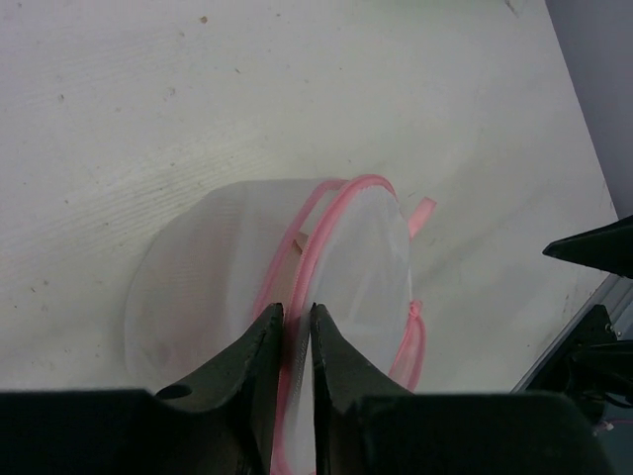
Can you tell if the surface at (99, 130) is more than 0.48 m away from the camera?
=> Nope
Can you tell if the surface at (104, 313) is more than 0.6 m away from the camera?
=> Nope
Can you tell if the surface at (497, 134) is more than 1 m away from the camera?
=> Nope
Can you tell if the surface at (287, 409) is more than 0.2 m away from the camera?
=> Nope
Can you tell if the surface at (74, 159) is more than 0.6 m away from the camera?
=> Nope
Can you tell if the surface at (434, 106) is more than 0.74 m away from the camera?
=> Nope
